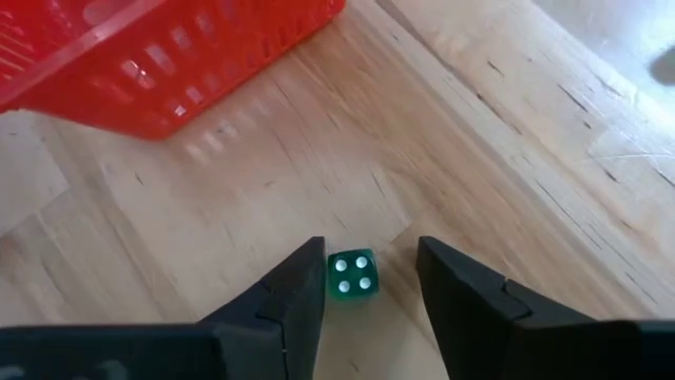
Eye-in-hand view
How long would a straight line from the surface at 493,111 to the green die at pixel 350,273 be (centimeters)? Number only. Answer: 7.5
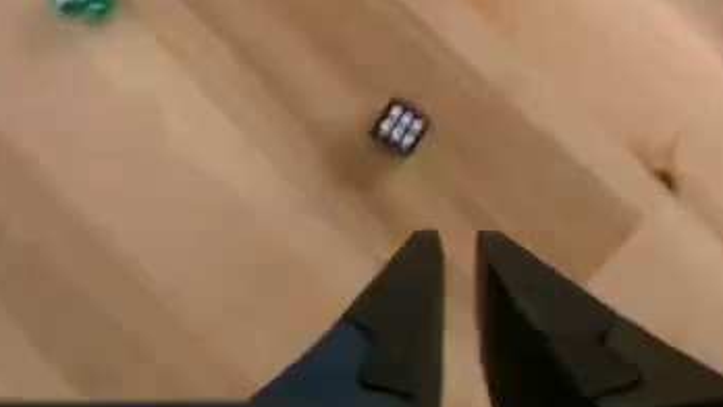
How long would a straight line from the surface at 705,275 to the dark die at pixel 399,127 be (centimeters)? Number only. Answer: 10.6
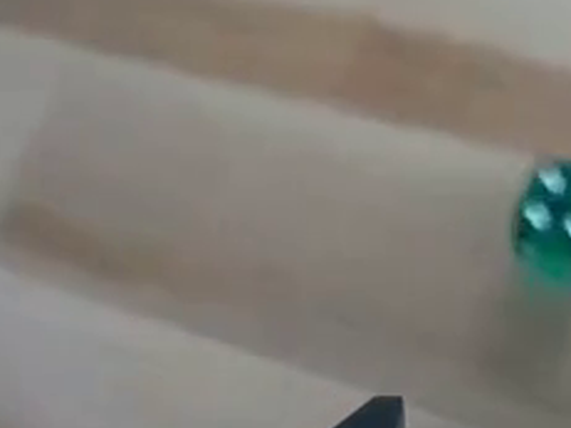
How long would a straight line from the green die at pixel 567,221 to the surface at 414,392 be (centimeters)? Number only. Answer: 3.5
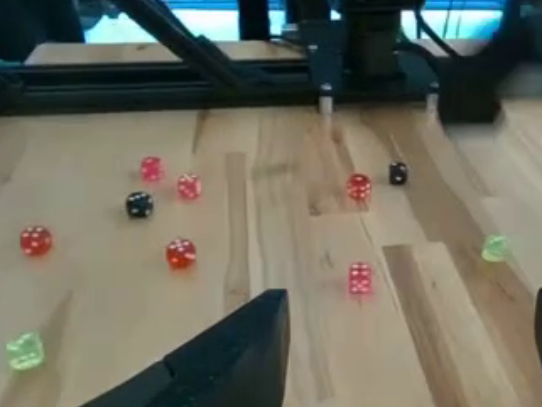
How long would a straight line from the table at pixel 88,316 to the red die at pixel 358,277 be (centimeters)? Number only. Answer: 15.5
